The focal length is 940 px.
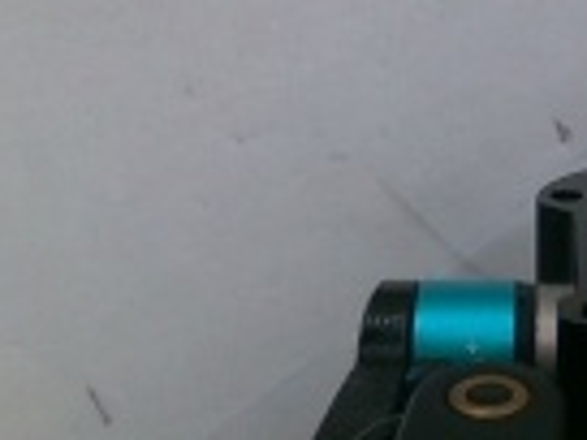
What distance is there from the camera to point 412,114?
12.6 centimetres

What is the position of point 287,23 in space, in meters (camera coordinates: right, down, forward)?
(0.000, -0.028, 0.136)

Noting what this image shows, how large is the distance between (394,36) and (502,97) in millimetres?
18

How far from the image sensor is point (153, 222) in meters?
0.127

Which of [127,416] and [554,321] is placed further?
[127,416]

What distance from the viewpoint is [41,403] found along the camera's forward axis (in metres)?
0.120

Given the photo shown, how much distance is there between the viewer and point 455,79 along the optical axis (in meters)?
0.126

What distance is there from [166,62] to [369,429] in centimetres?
7.8

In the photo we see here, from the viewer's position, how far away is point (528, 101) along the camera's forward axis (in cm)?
12.3

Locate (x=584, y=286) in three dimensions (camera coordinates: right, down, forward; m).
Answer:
(0.024, 0.006, 0.076)

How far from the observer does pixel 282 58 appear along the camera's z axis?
13.4cm

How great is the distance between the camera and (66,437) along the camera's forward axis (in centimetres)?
11.8

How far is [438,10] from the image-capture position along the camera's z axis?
132mm

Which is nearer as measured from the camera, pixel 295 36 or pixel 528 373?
pixel 528 373

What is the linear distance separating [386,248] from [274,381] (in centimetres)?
2.1

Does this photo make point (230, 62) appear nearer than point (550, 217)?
No

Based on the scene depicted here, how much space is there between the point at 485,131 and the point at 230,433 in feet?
0.161

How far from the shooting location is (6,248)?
0.130 m

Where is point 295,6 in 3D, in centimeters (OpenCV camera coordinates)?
(0.1, -3.1, 13.7)

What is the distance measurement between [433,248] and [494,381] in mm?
48

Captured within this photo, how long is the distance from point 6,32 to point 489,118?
70 millimetres
